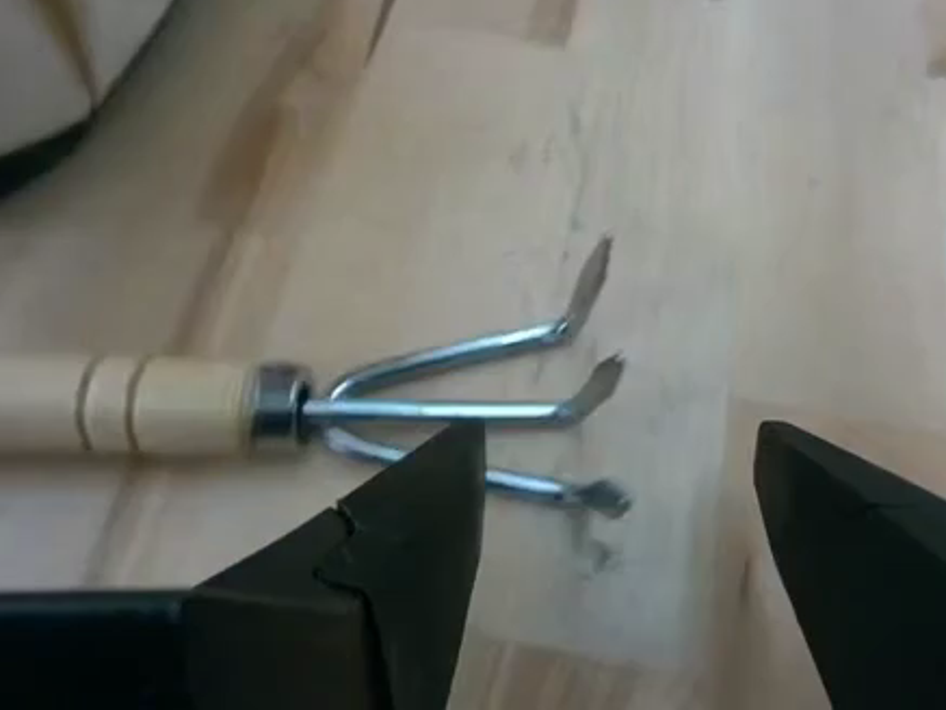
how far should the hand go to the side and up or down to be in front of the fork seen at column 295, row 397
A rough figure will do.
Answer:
left: 5 centimetres / up: 1 centimetre
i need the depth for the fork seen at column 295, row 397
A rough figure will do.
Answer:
11 centimetres
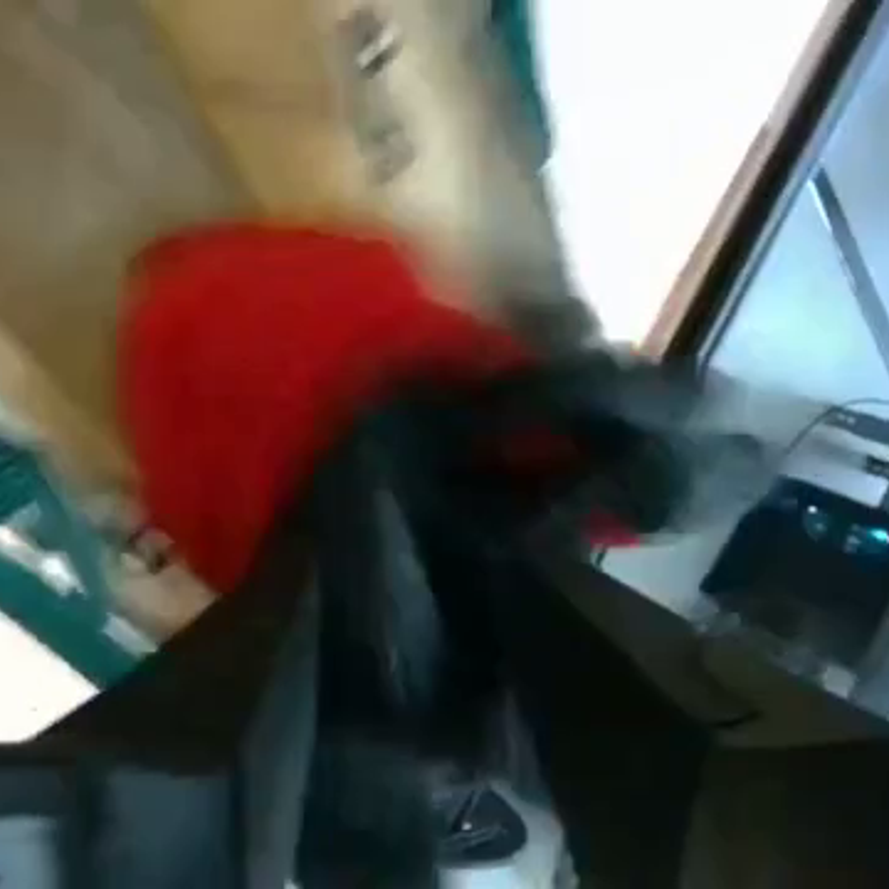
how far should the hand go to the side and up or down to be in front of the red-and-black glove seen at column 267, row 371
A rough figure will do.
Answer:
left: 2 centimetres / up: 2 centimetres
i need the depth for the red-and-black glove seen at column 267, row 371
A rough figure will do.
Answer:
12 centimetres
